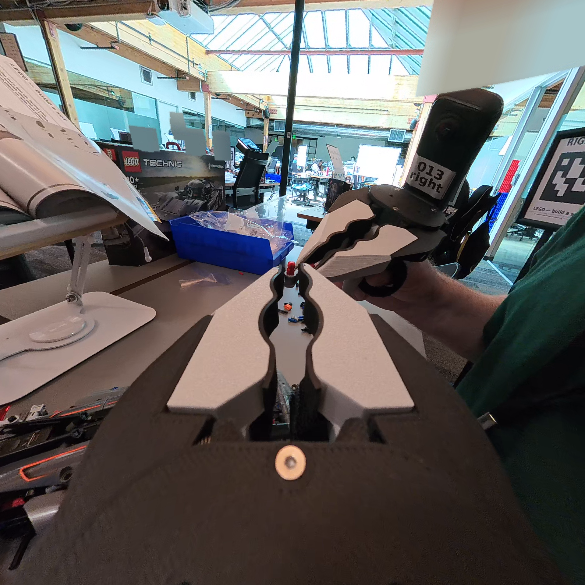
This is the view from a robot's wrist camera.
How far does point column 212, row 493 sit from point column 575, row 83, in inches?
190.6in
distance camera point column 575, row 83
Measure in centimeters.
277.0cm
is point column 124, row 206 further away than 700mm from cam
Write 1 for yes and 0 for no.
0
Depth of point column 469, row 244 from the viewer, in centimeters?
196.2cm
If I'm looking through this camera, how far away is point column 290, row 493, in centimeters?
4.5cm
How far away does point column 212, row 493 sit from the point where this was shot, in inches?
1.8in
